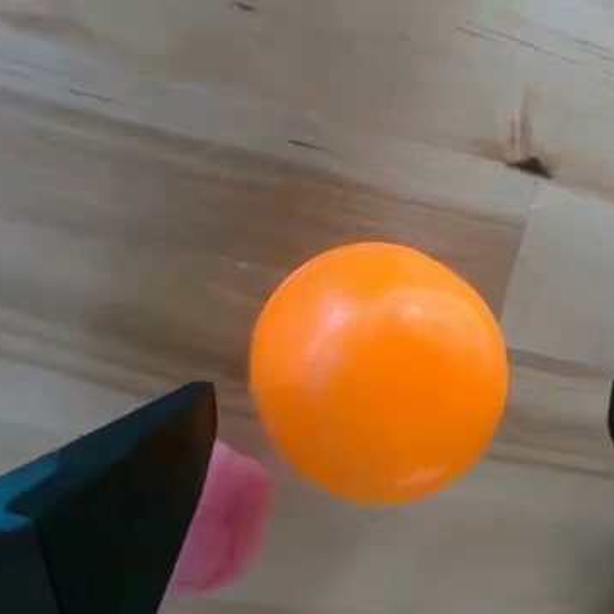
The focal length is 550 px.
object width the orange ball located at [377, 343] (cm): 5.2
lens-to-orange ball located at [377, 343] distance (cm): 9.8
